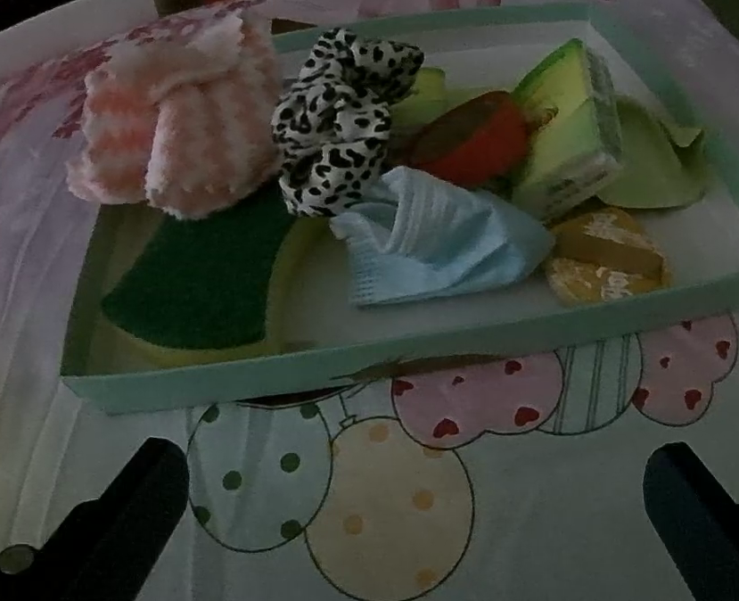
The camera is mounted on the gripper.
(1) I want the one farther from the camera, the spot at pixel (x=10, y=573) or the spot at pixel (x=151, y=281).
A: the spot at pixel (x=151, y=281) B: the spot at pixel (x=10, y=573)
Solution: A: the spot at pixel (x=151, y=281)
(2) I want the one farther from the camera, the spot at pixel (x=710, y=578) or the spot at pixel (x=603, y=391).
A: the spot at pixel (x=710, y=578) B: the spot at pixel (x=603, y=391)
Solution: B: the spot at pixel (x=603, y=391)
(3) Estimate depth: the spot at pixel (x=447, y=155).
A: 5.7 cm B: 8.7 cm C: 13.1 cm D: 19.7 cm
Solution: D: 19.7 cm
